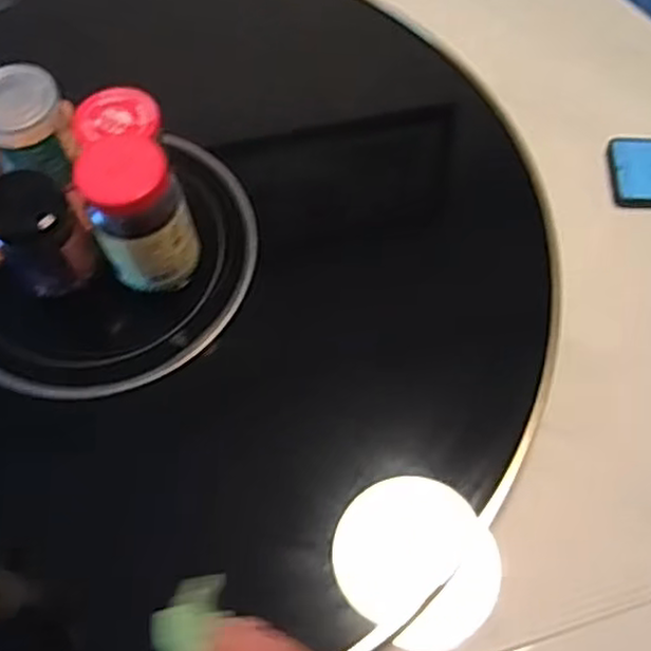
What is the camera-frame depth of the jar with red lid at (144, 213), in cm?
57.0
